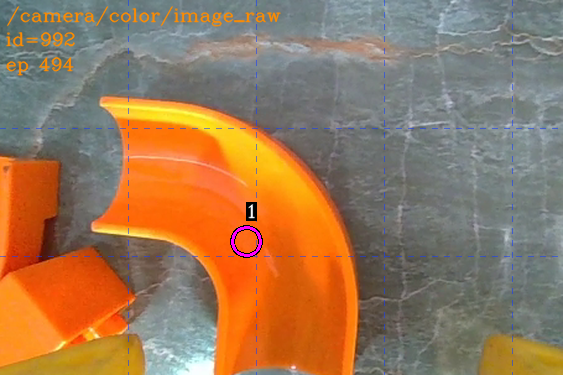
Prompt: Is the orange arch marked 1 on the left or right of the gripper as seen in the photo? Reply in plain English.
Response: Left, that's it.

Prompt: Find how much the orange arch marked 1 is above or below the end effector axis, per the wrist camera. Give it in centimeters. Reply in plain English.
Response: Moving 0.8 centimetres up aligns it.

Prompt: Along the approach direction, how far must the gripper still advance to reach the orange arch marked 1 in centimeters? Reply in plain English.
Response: Approximately 2.9 centimetres.

